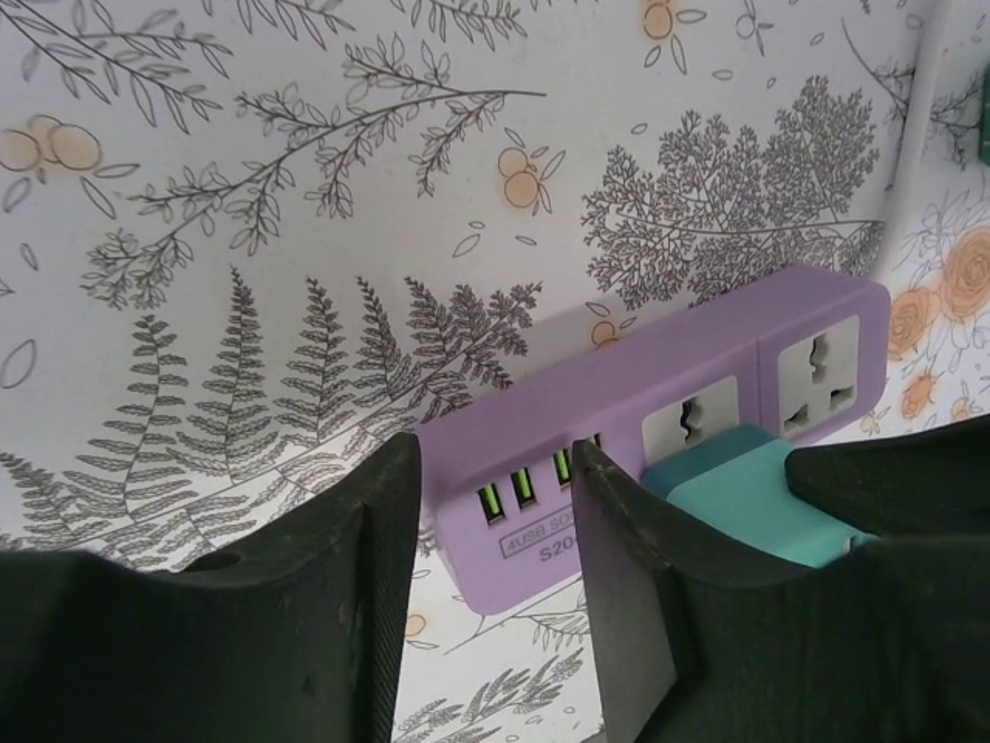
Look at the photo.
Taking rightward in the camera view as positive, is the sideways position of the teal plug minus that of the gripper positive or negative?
positive
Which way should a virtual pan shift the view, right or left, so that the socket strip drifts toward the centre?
right
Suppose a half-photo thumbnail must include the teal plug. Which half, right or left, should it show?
right
